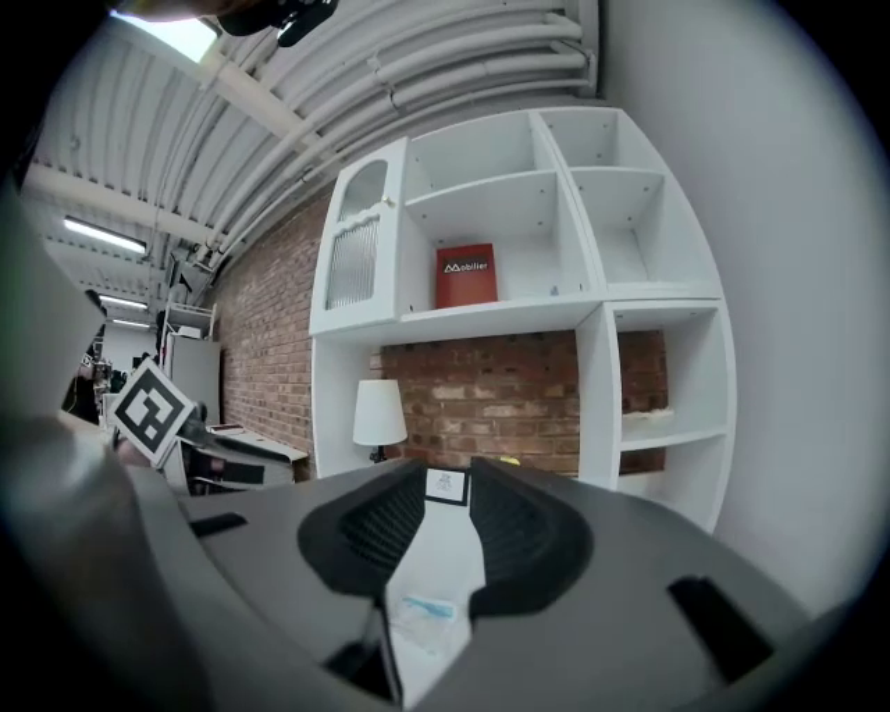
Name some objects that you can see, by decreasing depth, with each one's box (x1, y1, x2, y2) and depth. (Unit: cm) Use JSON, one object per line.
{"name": "red box", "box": [435, 243, 498, 309], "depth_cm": 58.0}
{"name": "white table lamp", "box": [353, 380, 407, 463], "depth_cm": 53.2}

